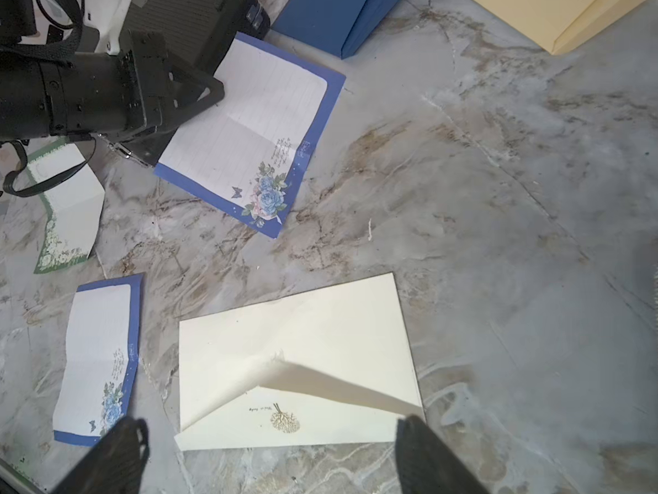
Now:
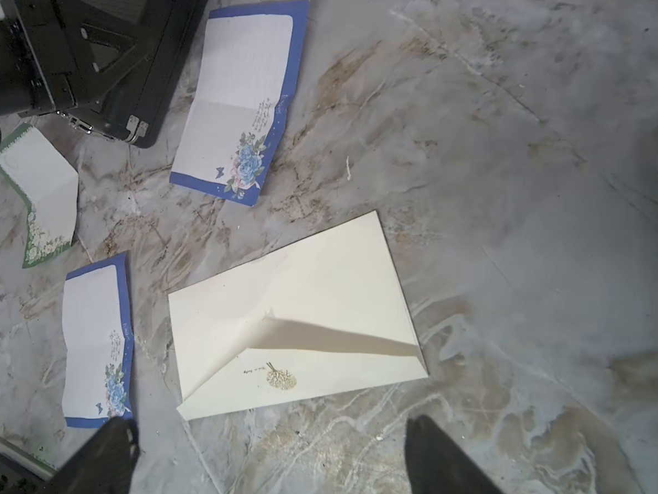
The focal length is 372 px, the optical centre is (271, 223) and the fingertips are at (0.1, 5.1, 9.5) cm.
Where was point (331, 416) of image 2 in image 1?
[329, 466]
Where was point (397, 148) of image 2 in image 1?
[417, 218]
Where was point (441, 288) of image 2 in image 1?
[448, 355]
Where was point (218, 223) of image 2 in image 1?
[238, 260]
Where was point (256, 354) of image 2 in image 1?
[264, 393]
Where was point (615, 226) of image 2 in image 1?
[612, 322]
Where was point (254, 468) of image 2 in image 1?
out of view
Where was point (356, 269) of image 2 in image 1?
[368, 325]
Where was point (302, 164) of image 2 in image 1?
[326, 219]
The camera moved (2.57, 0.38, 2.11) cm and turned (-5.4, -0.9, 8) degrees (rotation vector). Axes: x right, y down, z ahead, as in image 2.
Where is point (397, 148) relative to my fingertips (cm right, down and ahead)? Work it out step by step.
Same point in image 1: (417, 218)
Lens distortion: small
Corrected for the turn = (417, 218) rotated by (5.4, 0.9, -8) degrees = (420, 162)
Shift in x = 420 - 397 = 23 px
Pixels from centre = 420 - 271 = 149 px
Depth = (focal length * move right - pixels from centre * move ahead) / shift = (372 * 2.57 - 149 * 2.11) / 23 = (956.04 - 314.39) / 23 = 641.65 / 23 = 27.9 cm
Right of the camera: about 9.4 cm
Down from the camera: about -5.2 cm
Offset = (right, down, depth) - fingertips = (9.4, -5.2, 27.9) - (0.1, 5.1, 9.5) = (9.3, -10.3, 18.4) cm
Would closing now pinch that exact spot? no
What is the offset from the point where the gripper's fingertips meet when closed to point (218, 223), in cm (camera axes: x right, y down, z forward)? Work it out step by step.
Same point in image 1: (238, 260)
Lens distortion: small
Corrected for the turn = (238, 260) rotated by (5.4, 0.9, -8) degrees = (247, 229)
Shift in x = 247 - 218 = 29 px
Pixels from centre = 247 - 271 = -24 px
Depth = (focal length * move right - pixels from centre * move ahead) / shift = (372 * 2.57 - (-24) * 2.11) / 29 = (956.04 - (-50.64)) / 29 = 1006.68 / 29 = 34.7 cm
Right of the camera = (x - centre x) * depth / focal length = (218 - 271) * 34.7 / 372 = -4.9 cm
Down from the camera = (y - centre y) * depth / focal length = (223 - 223) * 34.7 / 372 = 0.0 cm
Offset = (right, down, depth) - fingertips = (-4.9, 0.0, 34.7) - (0.1, 5.1, 9.5) = (-5.0, -5.1, 25.2) cm
Would closing now pinch that exact spot? no
